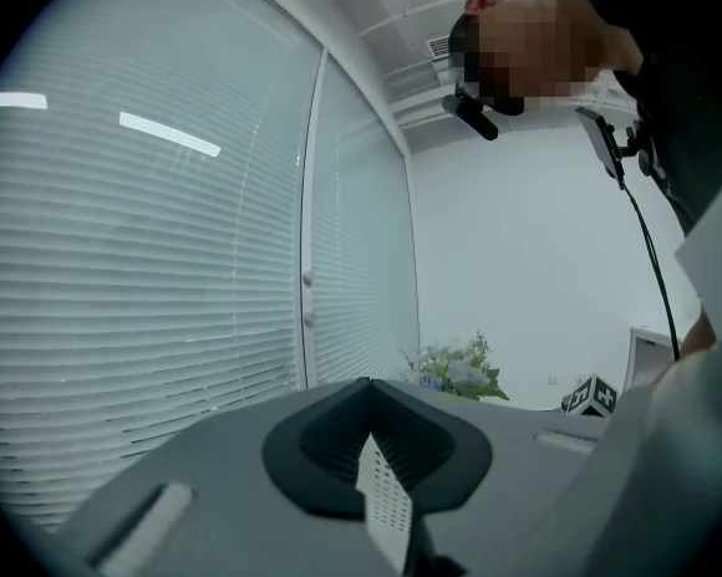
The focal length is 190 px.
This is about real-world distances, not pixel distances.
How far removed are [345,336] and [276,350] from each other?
0.26 metres

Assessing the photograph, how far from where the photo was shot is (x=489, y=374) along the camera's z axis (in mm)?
328

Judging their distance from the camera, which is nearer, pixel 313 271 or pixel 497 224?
pixel 313 271

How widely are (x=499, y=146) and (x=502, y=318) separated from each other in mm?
1670

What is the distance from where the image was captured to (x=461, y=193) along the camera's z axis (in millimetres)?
1481

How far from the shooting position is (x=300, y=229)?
0.49 m

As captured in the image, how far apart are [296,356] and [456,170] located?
6.575 feet

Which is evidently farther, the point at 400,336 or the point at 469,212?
the point at 469,212

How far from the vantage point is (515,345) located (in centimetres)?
119.6

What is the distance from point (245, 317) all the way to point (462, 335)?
5.018 ft

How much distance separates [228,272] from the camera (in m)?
0.34

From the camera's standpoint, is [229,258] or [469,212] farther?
[469,212]

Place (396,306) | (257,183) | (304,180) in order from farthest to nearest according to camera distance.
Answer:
(396,306)
(304,180)
(257,183)

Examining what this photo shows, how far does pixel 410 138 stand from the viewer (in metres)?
1.80

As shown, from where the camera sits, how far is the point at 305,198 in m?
0.50

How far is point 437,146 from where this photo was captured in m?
1.63

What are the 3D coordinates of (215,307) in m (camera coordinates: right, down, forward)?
(-0.276, 0.036, 0.309)

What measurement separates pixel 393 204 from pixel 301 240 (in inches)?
34.58

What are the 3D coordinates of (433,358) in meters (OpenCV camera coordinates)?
(0.139, 0.136, 0.333)

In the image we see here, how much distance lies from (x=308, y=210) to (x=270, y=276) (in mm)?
216

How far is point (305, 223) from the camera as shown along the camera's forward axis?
49.1 centimetres

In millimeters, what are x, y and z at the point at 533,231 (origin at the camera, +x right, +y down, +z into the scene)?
(1401, -468, 1160)

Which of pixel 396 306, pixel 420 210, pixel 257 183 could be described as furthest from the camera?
pixel 420 210
